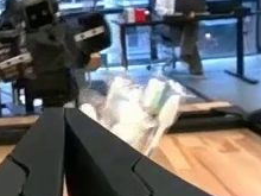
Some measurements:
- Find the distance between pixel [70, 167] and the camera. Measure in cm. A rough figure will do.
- 9 cm
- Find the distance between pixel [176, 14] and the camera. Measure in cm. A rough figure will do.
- 391 cm
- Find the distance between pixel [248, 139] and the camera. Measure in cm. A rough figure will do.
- 76 cm
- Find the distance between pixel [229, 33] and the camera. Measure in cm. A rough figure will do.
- 443 cm
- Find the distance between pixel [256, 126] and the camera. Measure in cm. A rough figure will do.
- 78 cm
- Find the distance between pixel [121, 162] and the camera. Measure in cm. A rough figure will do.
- 8 cm
